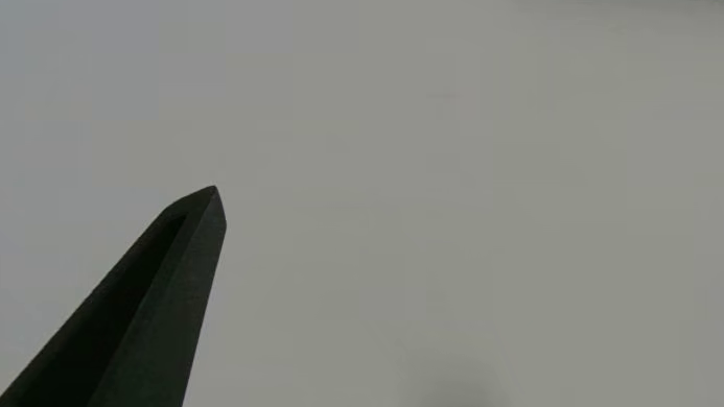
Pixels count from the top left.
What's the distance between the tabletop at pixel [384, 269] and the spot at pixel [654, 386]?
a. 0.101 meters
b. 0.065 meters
a
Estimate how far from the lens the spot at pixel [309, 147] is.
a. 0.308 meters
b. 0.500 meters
a
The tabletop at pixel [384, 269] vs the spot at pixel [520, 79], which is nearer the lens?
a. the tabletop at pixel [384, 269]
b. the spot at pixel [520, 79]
a
